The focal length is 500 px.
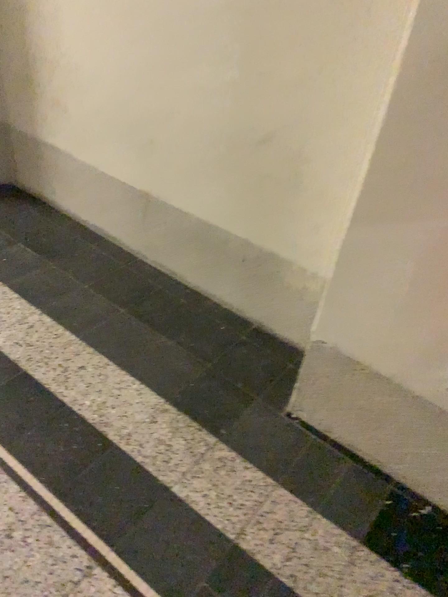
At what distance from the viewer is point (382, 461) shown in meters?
1.38

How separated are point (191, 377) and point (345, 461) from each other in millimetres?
525

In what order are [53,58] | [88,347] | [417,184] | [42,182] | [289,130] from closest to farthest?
1. [417,184]
2. [289,130]
3. [88,347]
4. [53,58]
5. [42,182]

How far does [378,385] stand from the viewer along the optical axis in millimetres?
1271

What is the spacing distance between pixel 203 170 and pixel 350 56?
62 cm

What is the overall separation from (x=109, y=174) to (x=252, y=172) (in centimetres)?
70

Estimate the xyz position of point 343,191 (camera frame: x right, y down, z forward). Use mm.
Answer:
(336, -283, 1388)

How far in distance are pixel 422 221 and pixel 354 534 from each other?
2.57 feet

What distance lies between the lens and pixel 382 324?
118 centimetres

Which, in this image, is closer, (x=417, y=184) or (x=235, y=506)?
(x=417, y=184)

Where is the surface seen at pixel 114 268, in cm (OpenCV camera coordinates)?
(-44, -10, 200)

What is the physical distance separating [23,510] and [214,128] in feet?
3.93

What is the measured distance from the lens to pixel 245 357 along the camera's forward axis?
1.69 metres

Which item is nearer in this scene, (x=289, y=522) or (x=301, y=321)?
(x=289, y=522)

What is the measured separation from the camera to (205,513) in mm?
1229

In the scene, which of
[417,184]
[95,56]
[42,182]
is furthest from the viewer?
[42,182]

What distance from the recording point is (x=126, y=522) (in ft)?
3.88

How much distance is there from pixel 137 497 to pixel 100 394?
0.36m

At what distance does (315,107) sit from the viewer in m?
1.34

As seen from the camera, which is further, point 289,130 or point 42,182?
point 42,182

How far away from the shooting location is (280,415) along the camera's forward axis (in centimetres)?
151

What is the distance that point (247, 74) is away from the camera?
1.42m

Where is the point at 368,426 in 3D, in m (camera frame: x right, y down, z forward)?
(0.40, 0.37, 1.36)
